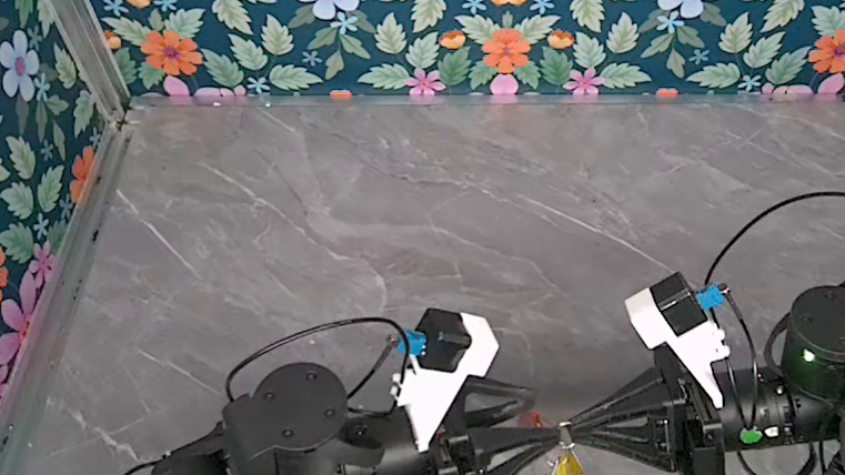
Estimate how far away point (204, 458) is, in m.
0.53
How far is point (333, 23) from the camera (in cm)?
116.0
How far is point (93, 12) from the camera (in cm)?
114.4
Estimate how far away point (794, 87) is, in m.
1.25
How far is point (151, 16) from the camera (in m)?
1.15
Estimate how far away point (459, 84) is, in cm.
125.4
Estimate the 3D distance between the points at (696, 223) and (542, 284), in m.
0.23
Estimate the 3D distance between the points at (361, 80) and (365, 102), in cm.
3.8
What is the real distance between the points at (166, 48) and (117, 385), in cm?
49.7
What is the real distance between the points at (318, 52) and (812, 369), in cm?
86.2
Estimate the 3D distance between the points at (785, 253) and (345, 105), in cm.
65.8
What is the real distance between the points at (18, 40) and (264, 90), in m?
0.34
